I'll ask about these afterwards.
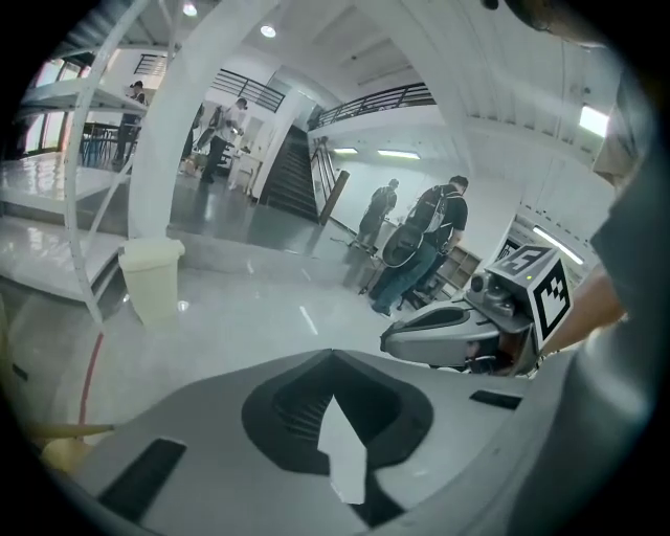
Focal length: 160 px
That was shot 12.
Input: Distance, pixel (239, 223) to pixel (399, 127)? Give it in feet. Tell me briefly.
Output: Just about 10.6 feet.
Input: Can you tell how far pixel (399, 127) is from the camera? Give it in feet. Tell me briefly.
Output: About 7.5 feet.
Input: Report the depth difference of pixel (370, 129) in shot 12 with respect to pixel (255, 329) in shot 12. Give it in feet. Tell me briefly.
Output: Approximately 6.3 feet.
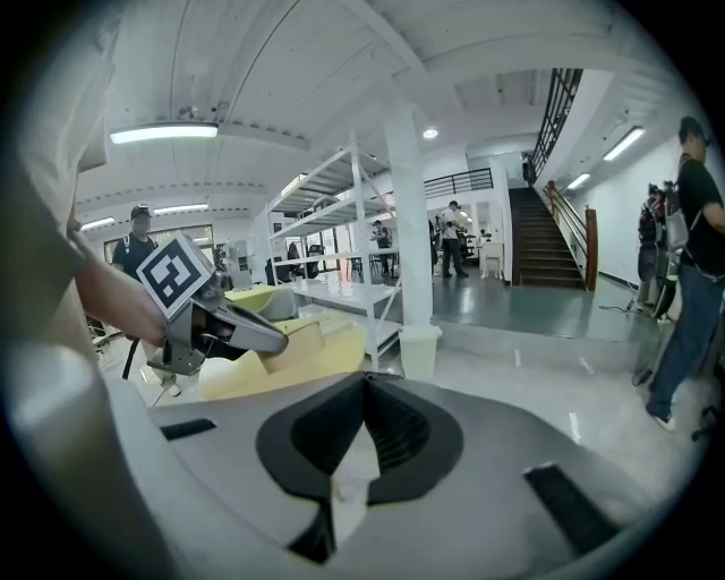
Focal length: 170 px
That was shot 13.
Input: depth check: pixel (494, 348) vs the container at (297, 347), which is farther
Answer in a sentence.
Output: It's pixel (494, 348).
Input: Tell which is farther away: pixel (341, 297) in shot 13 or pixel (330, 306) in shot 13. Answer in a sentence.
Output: It would be pixel (330, 306) in shot 13.
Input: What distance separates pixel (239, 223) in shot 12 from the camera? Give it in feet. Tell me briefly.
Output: Looks like 4.7 feet.
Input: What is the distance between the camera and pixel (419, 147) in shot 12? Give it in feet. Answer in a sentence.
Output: Pixel (419, 147) in shot 12 sits about 9.2 feet away.
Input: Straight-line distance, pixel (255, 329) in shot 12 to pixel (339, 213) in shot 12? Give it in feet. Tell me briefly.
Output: About 15.6 feet apart.
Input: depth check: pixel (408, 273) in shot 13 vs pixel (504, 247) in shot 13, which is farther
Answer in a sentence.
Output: Pixel (504, 247) in shot 13, it's more distant.
